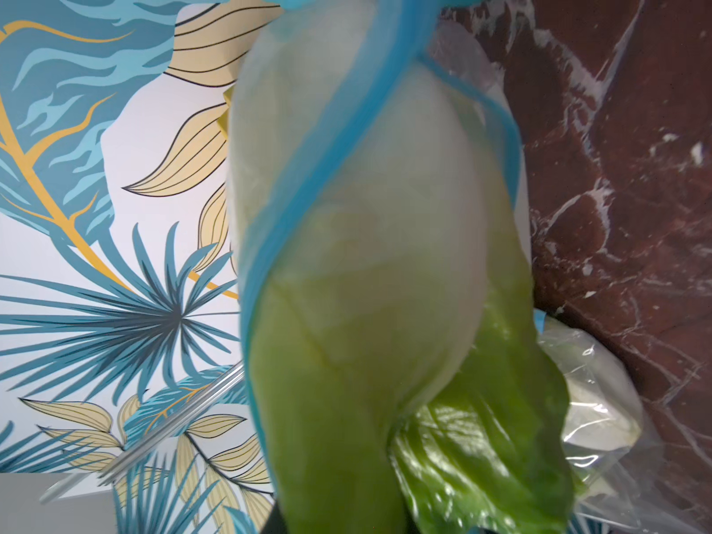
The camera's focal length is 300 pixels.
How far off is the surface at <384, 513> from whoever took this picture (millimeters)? 62 millimeters.
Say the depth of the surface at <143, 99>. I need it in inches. 14.1 inches.
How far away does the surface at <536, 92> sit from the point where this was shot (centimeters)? 21.6 centimeters.
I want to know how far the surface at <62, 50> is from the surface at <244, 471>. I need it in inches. 33.1 inches.
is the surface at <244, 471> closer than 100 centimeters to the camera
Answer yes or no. Yes.
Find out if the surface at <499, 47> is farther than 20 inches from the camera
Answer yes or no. No.
